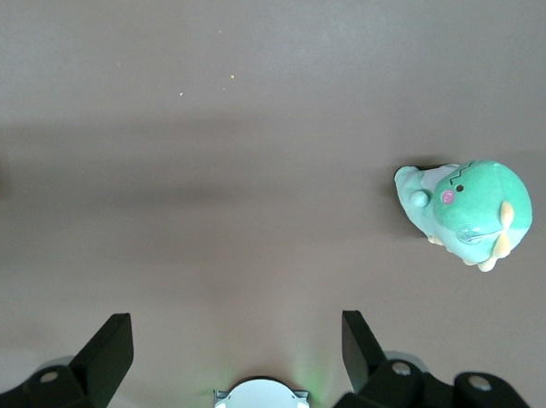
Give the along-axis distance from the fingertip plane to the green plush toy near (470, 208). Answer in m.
about 0.234 m

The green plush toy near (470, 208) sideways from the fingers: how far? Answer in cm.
right by 24.9 cm

